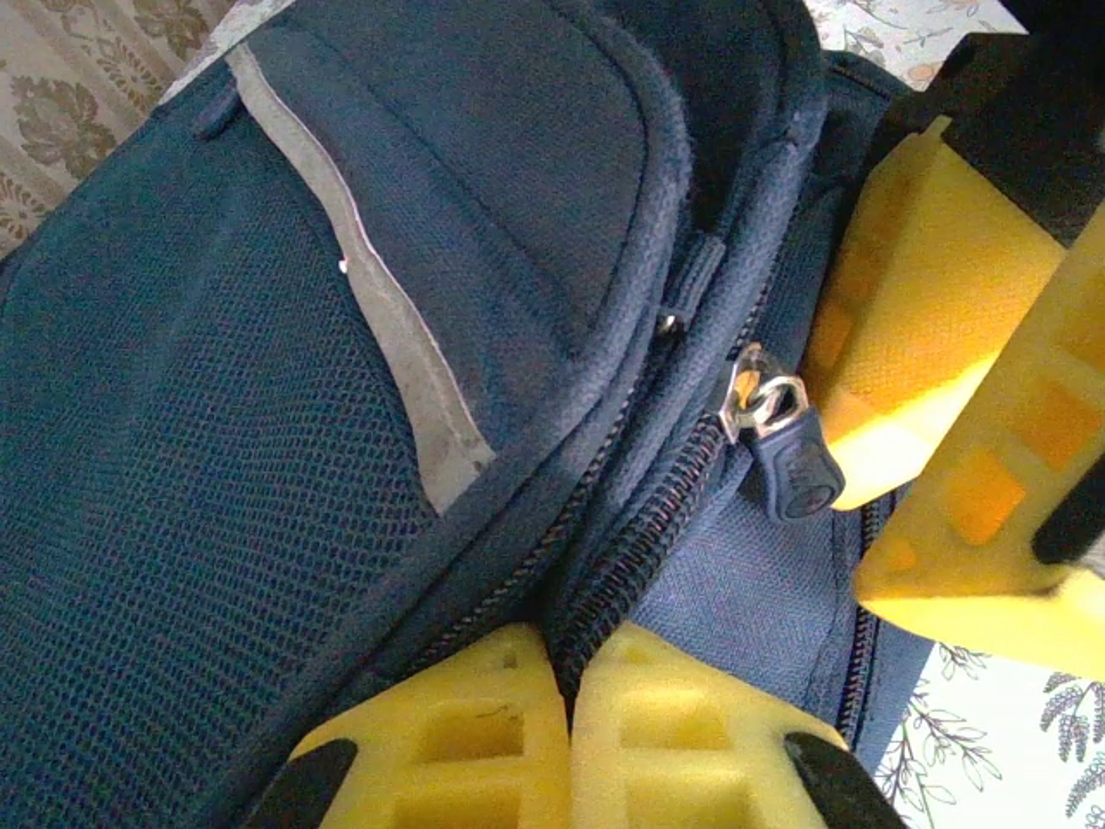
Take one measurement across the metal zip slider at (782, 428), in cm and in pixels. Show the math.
Physical size ≈ 1.0 cm
Edges: (750, 444), (815, 412)
Size in the image = √((815 - 750)² + (444 - 412)²) = 72 px
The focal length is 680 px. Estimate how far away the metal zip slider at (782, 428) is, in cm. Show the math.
Depth = focal length × physical size / size in the image = 680 × 1.0 / 72 = 9.4 cm
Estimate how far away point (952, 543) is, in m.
0.081
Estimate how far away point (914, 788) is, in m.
0.171
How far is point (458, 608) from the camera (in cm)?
8.0
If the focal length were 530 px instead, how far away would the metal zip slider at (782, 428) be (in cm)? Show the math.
Depth = focal length × physical size / size in the image = 530 × 1.0 / 72 = 7.4 cm
